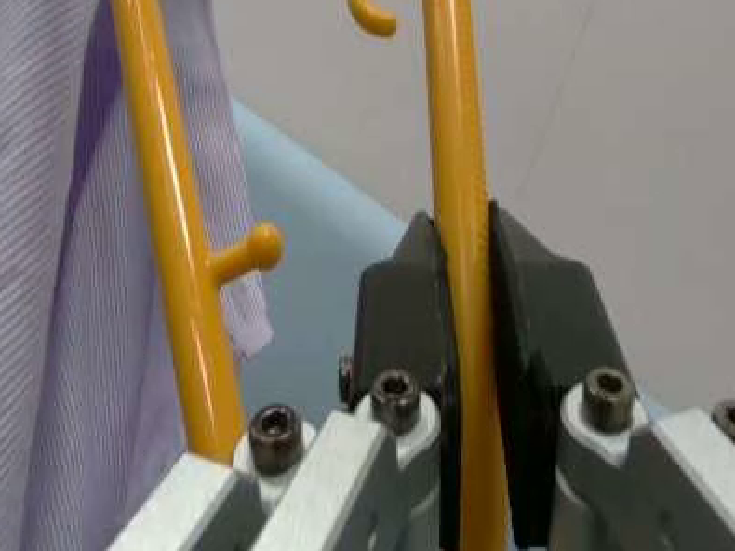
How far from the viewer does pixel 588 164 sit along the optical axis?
2.197 feet

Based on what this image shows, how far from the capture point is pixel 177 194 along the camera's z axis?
0.446 ft

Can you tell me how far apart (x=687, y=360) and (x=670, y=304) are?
4.6 centimetres

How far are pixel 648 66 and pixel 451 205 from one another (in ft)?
2.014

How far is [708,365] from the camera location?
600 mm

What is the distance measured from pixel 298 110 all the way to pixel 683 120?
477 mm

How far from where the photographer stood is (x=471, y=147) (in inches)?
5.08

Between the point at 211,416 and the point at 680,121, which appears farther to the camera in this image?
the point at 680,121

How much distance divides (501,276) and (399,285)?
20 millimetres

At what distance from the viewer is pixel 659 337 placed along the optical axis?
62.4 centimetres

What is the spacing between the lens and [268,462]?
86 millimetres

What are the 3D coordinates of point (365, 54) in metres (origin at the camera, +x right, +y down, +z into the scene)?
(-0.001, -0.215, 0.791)

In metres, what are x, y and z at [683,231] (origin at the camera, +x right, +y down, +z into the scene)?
(0.332, -0.035, 0.618)

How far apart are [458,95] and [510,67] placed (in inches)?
24.55

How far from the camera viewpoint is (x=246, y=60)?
0.880 metres

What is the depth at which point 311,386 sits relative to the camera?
0.727 metres

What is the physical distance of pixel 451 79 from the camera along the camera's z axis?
133mm

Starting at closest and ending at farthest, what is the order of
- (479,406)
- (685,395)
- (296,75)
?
(479,406) → (685,395) → (296,75)

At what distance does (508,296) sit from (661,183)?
0.603 metres

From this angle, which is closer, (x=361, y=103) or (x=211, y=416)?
(x=211, y=416)

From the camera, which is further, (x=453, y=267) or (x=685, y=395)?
(x=685, y=395)

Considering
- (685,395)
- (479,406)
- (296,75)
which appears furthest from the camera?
(296,75)

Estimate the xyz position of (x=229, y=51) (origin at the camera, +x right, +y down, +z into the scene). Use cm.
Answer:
(-19.7, -24.4, 89.3)
